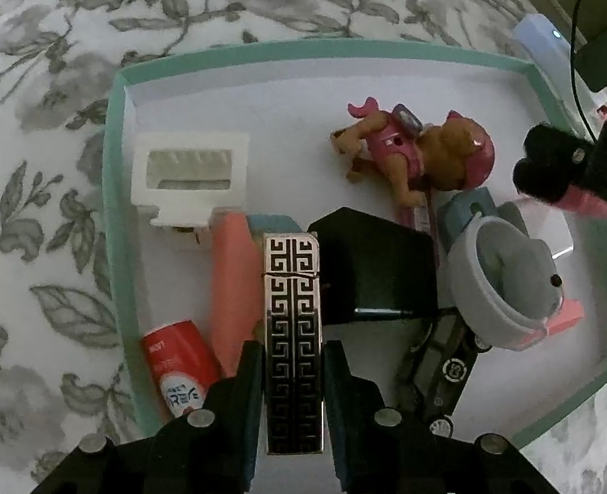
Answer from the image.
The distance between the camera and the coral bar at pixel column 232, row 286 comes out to 14 cm.
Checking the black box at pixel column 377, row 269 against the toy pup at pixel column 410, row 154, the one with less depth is the black box.
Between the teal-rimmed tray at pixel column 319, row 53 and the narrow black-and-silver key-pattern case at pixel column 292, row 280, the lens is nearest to the narrow black-and-silver key-pattern case.
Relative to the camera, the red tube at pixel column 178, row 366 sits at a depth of 13 cm.
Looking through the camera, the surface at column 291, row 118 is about 19 cm away.
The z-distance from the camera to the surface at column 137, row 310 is 14 cm.
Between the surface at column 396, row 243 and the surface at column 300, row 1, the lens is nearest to the surface at column 396, row 243.
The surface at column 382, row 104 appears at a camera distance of 20 cm.
